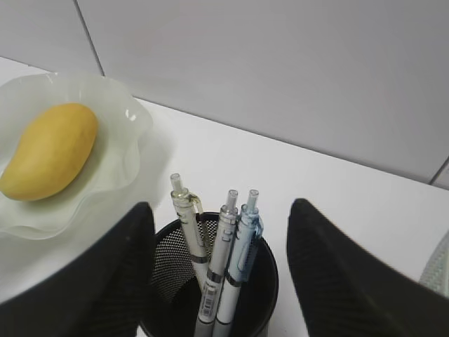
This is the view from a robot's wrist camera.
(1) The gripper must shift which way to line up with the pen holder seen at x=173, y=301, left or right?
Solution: left
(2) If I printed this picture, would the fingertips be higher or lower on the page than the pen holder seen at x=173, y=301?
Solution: Higher.
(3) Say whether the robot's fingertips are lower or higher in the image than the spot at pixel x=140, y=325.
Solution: Higher.
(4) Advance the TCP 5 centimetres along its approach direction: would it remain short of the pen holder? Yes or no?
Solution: Yes.
